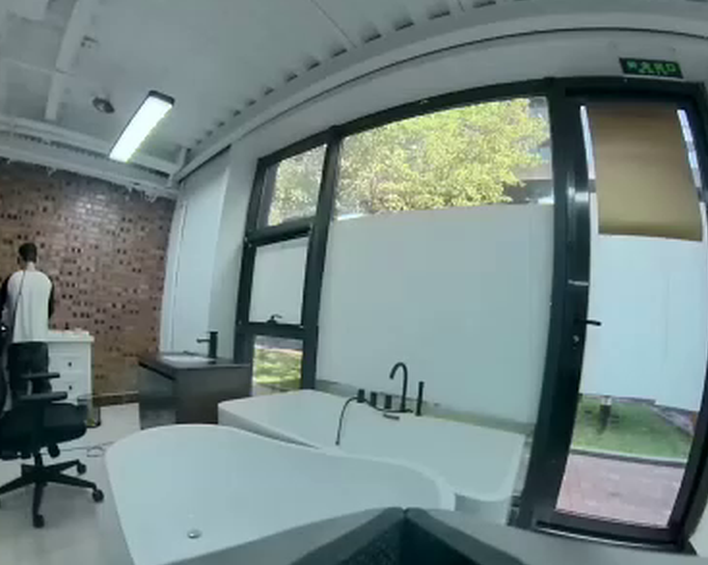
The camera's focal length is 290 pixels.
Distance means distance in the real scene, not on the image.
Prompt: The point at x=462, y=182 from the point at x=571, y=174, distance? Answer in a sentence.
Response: The distance is about 0.85 metres.

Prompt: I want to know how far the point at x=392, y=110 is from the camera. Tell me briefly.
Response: Estimated at 2.89 metres.

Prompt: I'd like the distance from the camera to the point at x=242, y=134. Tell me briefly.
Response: About 3.55 metres.

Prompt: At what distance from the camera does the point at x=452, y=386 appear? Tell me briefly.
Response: Estimated at 1.91 metres.

